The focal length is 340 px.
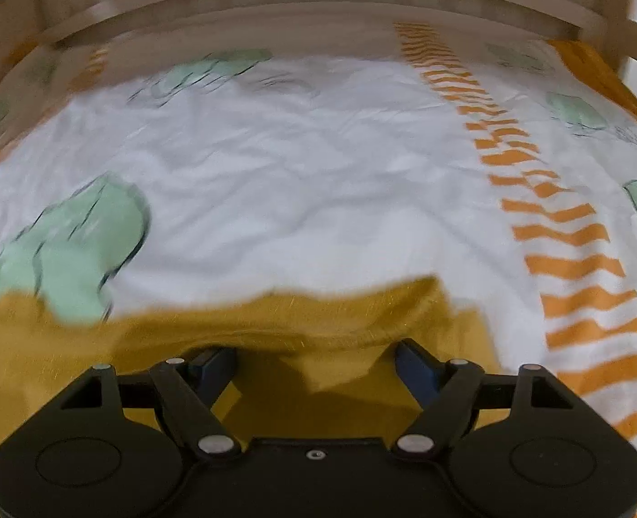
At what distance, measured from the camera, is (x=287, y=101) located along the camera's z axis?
1.202 feet

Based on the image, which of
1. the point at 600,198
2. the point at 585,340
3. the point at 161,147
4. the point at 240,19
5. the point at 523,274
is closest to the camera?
the point at 585,340

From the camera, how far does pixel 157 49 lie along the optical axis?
649 mm

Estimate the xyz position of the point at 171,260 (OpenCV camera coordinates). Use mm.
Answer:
(-92, 1, 196)

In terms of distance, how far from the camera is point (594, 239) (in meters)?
0.19

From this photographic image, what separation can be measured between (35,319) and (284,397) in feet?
0.63

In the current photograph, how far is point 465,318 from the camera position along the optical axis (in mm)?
142

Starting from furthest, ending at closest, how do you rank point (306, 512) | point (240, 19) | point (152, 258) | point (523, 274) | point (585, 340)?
1. point (240, 19)
2. point (152, 258)
3. point (523, 274)
4. point (585, 340)
5. point (306, 512)

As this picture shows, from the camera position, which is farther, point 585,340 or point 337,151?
point 337,151

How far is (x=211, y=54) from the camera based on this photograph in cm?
61.4

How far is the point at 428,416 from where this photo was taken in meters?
0.07

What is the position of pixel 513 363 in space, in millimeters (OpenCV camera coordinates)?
(96, 50, 140)

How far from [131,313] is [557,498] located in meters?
0.20

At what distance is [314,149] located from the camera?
0.919ft

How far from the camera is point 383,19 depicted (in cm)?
63.1

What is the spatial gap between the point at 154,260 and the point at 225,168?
0.11 metres

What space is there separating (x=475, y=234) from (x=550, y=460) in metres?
0.17

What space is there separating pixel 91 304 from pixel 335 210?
0.17 metres

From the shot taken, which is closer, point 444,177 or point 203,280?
point 203,280

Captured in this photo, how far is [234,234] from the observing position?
0.21 metres

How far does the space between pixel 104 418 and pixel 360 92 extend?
407 mm

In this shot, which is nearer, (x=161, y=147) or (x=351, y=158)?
(x=351, y=158)

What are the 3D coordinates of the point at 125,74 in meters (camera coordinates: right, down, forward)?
(-0.457, -0.442, 0.620)
